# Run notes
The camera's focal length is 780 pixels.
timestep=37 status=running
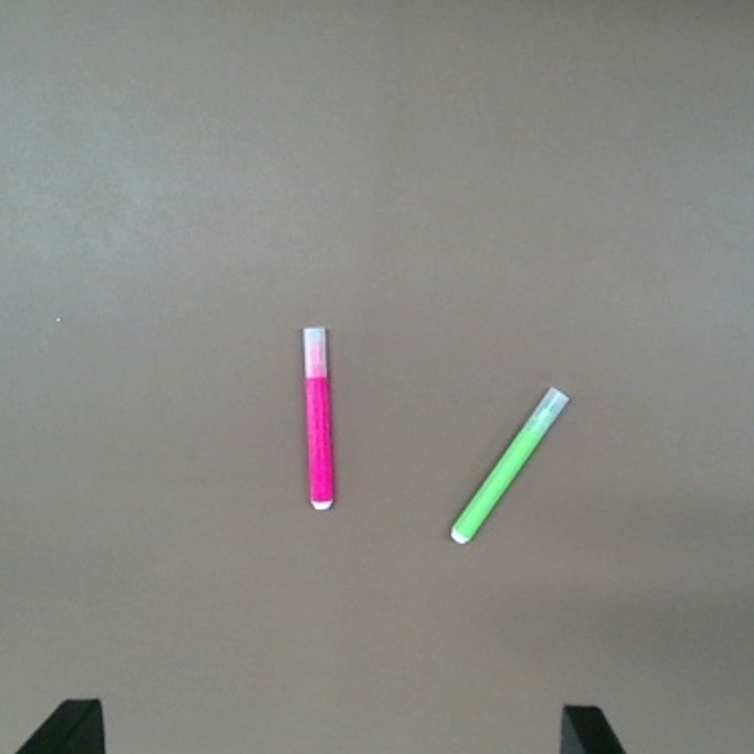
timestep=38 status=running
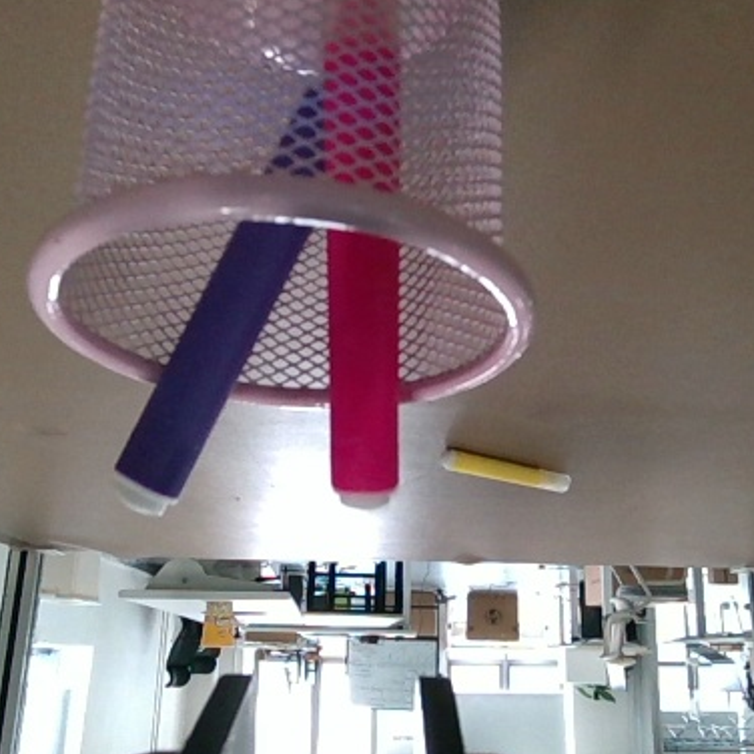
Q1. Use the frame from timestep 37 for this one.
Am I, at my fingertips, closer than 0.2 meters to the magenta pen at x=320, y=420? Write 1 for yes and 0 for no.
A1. 0

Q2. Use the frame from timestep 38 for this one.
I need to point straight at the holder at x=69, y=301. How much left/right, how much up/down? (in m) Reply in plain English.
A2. Move 0.047 meters to the left and 0.087 meters up.

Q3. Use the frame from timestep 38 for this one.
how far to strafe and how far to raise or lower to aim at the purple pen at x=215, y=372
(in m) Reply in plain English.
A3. You'd go 0.020 meters to the left and 0.075 meters up.

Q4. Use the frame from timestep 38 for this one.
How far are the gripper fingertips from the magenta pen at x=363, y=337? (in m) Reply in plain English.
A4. About 0.082 meters straight-line.

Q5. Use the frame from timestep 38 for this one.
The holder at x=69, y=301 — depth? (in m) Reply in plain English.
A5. Roughly 0.139 meters from the viewpoint.

